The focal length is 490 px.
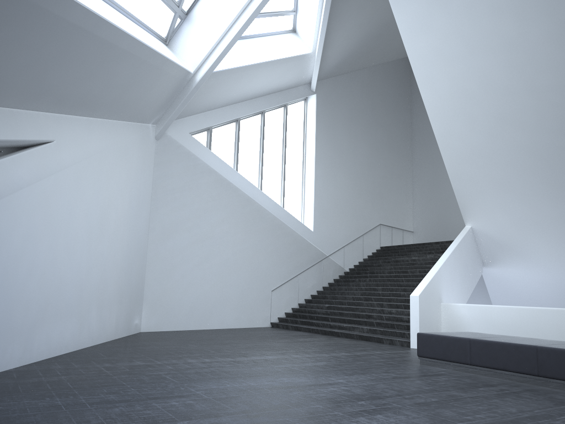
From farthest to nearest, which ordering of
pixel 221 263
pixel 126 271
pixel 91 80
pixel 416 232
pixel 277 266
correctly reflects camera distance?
1. pixel 416 232
2. pixel 277 266
3. pixel 221 263
4. pixel 126 271
5. pixel 91 80

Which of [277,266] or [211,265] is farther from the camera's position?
[277,266]

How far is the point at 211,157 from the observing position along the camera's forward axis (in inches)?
633

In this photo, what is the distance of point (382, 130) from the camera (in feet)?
80.9

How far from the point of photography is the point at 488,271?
18.4 metres

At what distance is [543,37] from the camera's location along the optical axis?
10.0 metres

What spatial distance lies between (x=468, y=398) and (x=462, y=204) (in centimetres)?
1127

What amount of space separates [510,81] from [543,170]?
276cm

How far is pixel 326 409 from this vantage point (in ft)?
17.2

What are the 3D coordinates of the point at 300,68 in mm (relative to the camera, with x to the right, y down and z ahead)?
(671, -5355, 18299)

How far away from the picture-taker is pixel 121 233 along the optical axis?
11.7 m

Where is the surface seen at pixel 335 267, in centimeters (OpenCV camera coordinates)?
(225, 235, 2071)

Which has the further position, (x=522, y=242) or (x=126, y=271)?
(x=522, y=242)

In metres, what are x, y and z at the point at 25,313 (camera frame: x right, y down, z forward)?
(-3.88, 1.53, 7.38)

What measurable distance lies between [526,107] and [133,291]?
10.8 m

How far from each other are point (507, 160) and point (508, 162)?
0.20ft

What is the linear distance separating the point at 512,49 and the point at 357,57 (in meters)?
11.5

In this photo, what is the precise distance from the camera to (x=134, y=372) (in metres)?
7.07

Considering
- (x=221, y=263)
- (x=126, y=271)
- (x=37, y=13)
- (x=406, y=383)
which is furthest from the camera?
(x=221, y=263)

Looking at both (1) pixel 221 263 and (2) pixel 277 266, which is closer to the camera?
(1) pixel 221 263

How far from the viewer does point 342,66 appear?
21317mm

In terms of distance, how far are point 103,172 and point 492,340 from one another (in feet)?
26.8

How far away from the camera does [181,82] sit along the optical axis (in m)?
13.1
